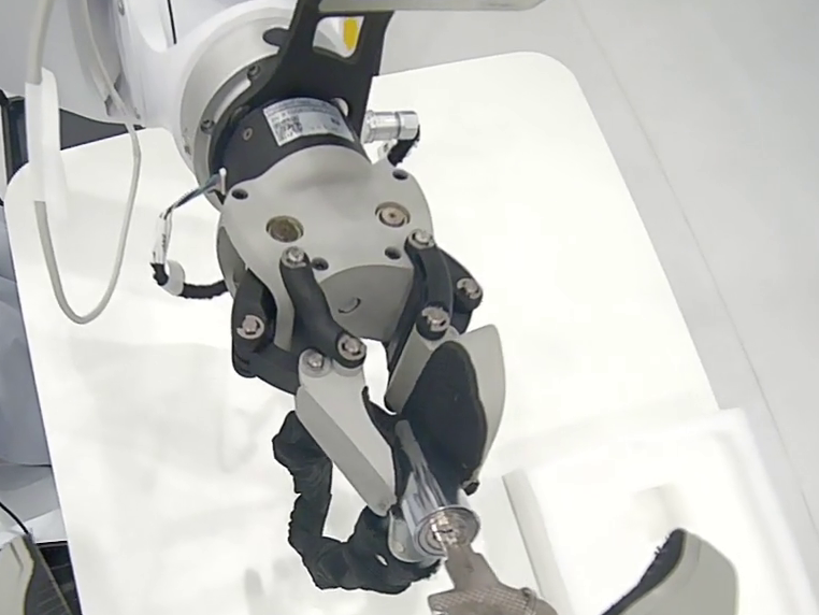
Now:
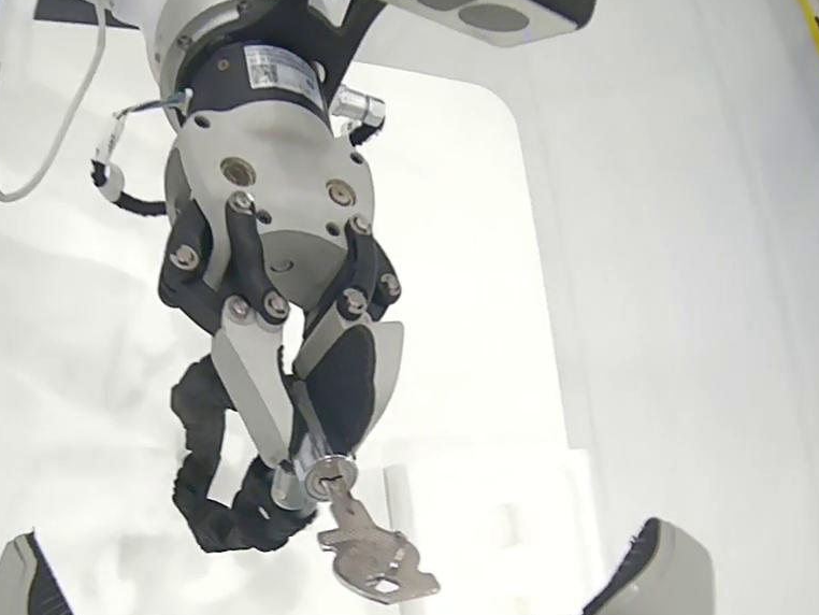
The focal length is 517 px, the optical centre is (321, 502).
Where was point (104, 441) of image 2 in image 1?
[220, 503]
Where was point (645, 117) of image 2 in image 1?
[718, 19]
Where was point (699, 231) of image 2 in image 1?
[816, 120]
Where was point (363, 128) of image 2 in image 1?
[400, 144]
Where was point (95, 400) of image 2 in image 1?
[205, 467]
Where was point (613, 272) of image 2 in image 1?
[725, 192]
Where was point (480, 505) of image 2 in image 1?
[618, 492]
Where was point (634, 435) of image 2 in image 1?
[797, 366]
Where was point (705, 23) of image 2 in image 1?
out of view
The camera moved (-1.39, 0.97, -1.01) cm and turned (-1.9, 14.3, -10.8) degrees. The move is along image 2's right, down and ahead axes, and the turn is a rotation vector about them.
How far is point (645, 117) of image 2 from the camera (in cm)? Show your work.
In image 1: (718, 19)
Lens distortion: too large to triangulate
Depth ≈ 152.2 cm
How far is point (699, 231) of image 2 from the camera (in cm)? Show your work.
In image 1: (816, 120)
Lens distortion: too large to triangulate
Depth ≈ 153.4 cm
